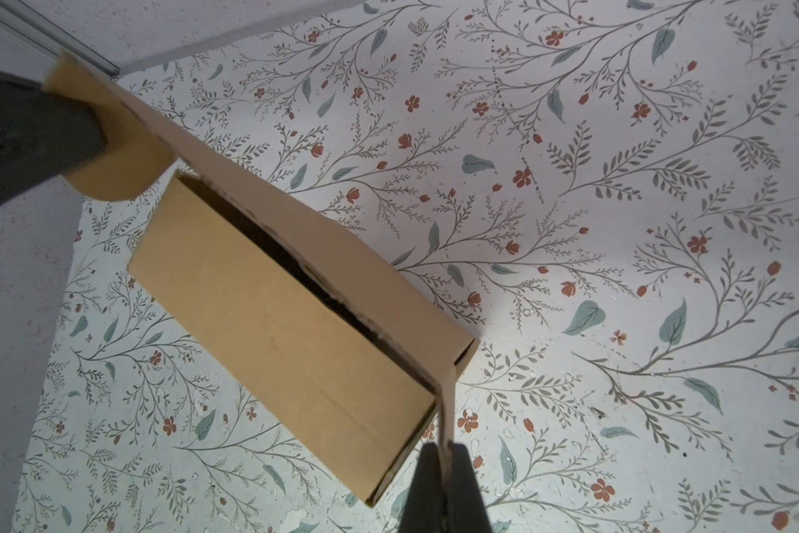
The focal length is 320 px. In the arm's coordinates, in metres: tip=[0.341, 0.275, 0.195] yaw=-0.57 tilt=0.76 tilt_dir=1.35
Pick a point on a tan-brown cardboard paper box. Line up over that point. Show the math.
Tan-brown cardboard paper box: pixel (309, 317)
Going straight down, the gripper lands at: (515, 402)
Offset right in the image ≈ -0.063 m
Offset up in the image ≈ 0.043 m
Image right, in the arm's axes = (cos(yaw), sin(yaw)) = (cos(-0.57), sin(-0.57)) = (0.842, -0.540)
Image up, in the arm's axes = (-sin(yaw), cos(yaw)) = (0.540, 0.842)
Move = offset right * image right + offset up * image up = -0.063 * (0.842, -0.540) + 0.043 * (0.540, 0.842) = (-0.030, 0.070) m
Goal = tip + move = (0.341, 0.275) + (-0.030, 0.070) = (0.311, 0.345) m
Distance to move = sqrt((-0.030)^2 + 0.070^2) = 0.076 m
Lined up before moving (within 0.02 m)? 0.076 >= 0.02, so no
